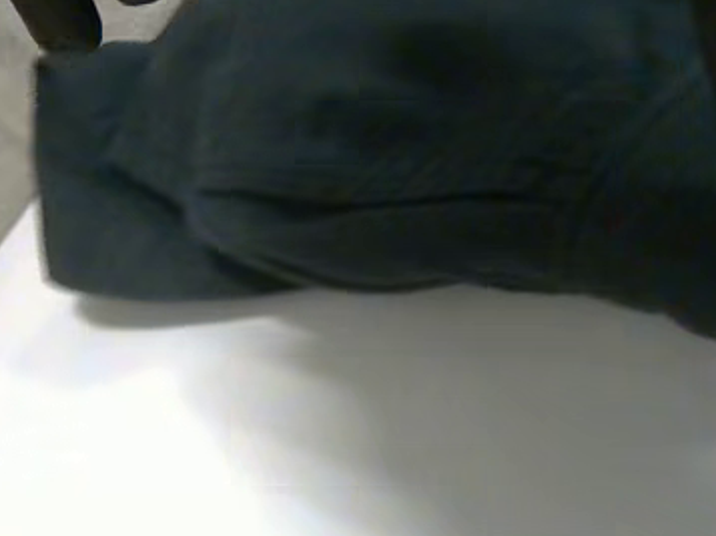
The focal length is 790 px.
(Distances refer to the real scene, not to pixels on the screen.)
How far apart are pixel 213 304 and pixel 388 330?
0.282 feet

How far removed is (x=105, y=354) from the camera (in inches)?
12.15

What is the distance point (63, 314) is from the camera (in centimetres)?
37.0

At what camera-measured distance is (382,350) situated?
203 millimetres

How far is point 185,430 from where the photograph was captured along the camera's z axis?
237mm

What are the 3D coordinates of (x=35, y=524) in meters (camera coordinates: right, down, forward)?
(-0.106, 0.084, 0.266)

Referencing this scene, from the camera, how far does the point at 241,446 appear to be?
0.214 meters

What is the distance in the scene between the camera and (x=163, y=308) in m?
0.299

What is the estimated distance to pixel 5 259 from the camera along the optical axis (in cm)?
52.2

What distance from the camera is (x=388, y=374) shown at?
0.197 m

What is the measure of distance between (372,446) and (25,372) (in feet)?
0.760

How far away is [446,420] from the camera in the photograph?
173mm

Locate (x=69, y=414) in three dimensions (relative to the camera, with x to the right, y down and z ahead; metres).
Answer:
(-0.107, 0.054, 0.298)

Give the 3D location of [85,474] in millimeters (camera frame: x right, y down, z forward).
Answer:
(-89, 67, 263)
